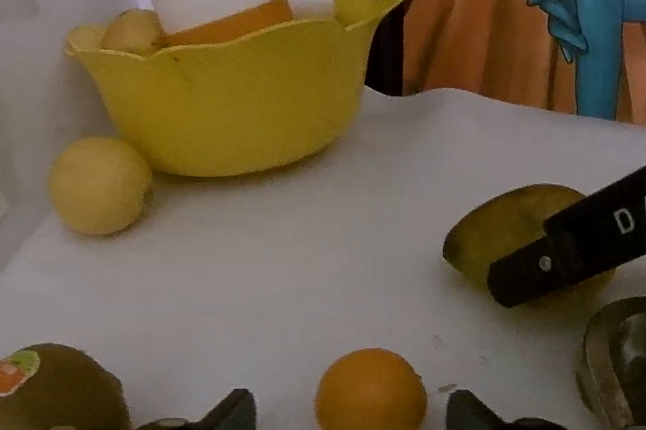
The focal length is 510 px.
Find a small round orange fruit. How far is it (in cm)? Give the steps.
Position in the image: (370, 396)
Endpoints: (317, 420), (423, 384)
Span in pixels = √((423 − 317)² + (420 − 384)²) = 112 px
Physical span ≈ 3.4 cm
Distance = focal length × physical span / span in pixels = 510 × 3.4 / 112 = 15.5 cm
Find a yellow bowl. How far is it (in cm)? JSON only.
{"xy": [264, 100], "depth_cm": 25.1}
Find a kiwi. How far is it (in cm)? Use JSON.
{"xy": [53, 384], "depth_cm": 12.7}
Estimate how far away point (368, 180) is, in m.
0.302
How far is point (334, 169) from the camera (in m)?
0.312
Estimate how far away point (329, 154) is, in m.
0.328
